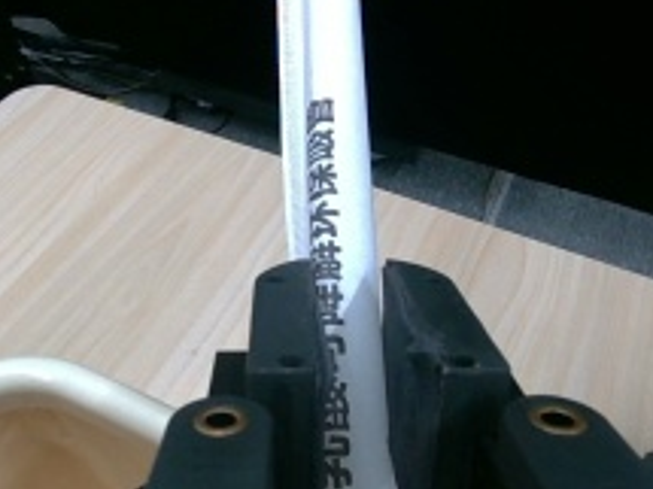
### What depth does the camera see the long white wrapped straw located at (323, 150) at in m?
0.111m

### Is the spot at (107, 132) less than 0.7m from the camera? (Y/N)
Y

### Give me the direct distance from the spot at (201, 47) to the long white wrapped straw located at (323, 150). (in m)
1.296m

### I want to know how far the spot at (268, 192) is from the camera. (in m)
0.412m

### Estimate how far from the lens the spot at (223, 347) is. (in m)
0.334m

